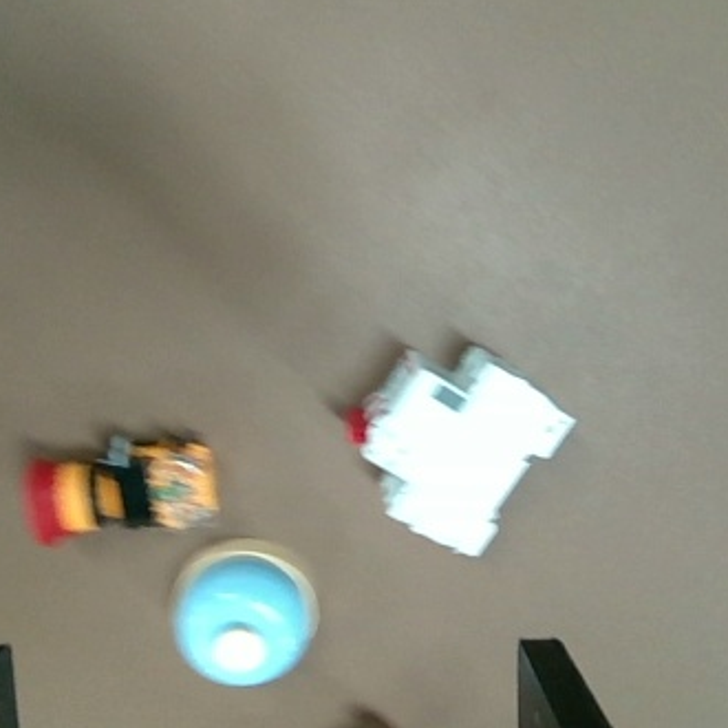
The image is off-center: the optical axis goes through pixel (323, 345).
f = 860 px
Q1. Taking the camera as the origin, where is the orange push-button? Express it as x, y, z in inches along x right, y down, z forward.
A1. (-3.3, 2.4, 14.1)

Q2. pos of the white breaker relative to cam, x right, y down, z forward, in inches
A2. (2.2, 1.7, 13.8)

